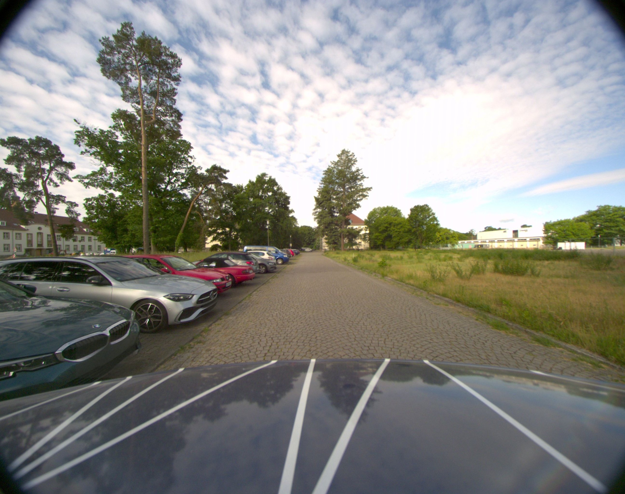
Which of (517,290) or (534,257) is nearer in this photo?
(517,290)

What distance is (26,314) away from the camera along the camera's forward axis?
2.75 metres

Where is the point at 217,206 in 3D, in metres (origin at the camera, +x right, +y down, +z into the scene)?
(-19.83, -8.83, 45.16)

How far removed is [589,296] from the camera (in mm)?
6251

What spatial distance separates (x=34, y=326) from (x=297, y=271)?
13.6 m

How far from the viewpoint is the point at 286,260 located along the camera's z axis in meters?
22.5

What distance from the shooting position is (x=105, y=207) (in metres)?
56.3

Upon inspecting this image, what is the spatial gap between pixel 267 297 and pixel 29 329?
577 centimetres

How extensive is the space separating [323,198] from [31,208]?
5715cm

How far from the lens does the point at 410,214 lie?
51536 millimetres

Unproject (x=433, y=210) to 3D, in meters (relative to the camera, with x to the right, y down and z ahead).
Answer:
(28.70, -9.20, 52.64)

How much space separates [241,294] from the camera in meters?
8.49

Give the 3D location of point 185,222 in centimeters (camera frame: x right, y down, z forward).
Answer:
(-2546, -541, 4357)

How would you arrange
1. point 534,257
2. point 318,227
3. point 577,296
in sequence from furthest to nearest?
point 318,227 → point 534,257 → point 577,296

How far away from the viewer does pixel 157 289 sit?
15.1ft

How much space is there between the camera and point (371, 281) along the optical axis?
10.6 meters

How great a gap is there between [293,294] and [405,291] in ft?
13.8

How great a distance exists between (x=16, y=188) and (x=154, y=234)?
2094cm

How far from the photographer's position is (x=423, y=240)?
175 ft

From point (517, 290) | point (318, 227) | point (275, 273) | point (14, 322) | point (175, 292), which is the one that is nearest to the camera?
point (14, 322)

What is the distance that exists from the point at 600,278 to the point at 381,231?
62.0 meters

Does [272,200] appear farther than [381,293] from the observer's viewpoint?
Yes

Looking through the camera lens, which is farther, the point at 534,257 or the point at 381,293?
the point at 534,257
